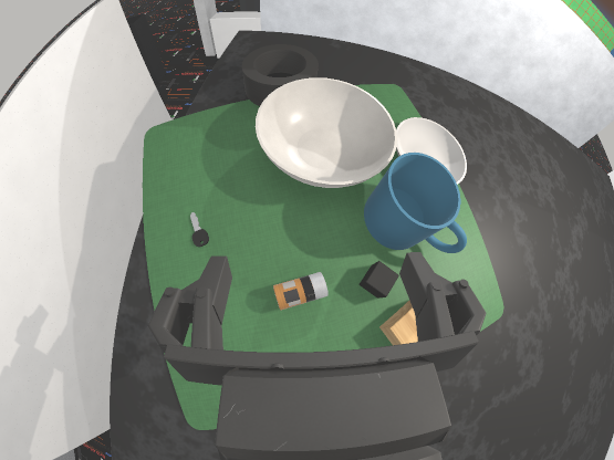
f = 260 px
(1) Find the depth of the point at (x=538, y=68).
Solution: Roughly 44 centimeters.
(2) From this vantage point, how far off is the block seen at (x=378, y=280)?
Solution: Looks like 25 centimeters.
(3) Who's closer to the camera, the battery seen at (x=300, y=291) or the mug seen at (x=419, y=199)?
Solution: The battery is the nearer one.
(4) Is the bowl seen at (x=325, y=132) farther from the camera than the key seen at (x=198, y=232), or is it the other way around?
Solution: It would be the bowl.
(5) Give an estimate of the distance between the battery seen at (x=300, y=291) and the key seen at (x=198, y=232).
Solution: Straight line: 13 centimeters.
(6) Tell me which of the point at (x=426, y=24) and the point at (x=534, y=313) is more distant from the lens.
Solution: The point at (x=426, y=24).
